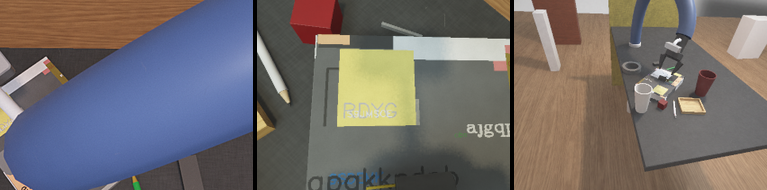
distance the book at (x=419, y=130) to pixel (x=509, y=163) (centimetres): 7.0
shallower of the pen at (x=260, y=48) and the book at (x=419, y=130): book
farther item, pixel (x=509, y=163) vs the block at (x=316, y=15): block at (x=316, y=15)
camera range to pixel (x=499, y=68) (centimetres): 18.3
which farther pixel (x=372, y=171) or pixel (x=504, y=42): pixel (x=504, y=42)
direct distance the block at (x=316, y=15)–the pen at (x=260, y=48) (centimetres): 5.7
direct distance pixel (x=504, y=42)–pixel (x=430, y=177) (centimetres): 12.7
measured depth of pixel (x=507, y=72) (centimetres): 18.2
